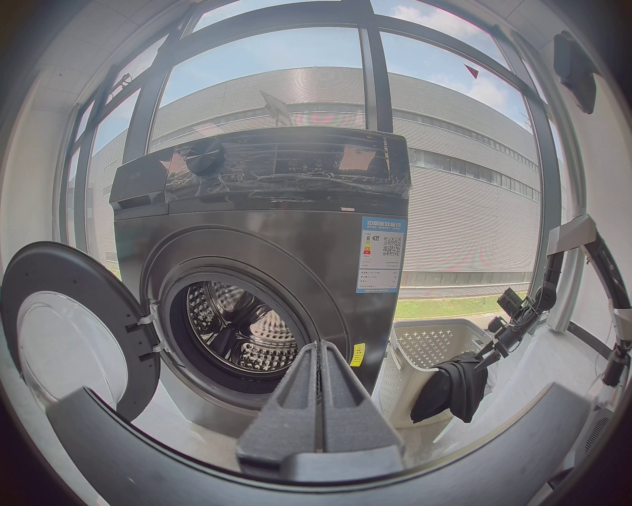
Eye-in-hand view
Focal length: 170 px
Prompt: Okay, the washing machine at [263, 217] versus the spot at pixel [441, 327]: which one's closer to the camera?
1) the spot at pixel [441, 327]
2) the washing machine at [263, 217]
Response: 2)

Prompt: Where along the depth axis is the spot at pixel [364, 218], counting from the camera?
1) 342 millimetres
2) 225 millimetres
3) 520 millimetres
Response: 2)

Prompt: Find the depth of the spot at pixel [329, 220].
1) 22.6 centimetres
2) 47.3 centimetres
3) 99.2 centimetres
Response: 1)

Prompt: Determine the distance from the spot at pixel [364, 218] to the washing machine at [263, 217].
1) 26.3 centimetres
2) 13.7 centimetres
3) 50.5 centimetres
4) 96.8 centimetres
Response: 2)

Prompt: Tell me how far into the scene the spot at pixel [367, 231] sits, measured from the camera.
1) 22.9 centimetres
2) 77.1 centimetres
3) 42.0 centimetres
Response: 1)

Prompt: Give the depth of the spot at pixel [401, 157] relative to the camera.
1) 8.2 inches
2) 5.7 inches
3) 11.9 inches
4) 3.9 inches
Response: 1)

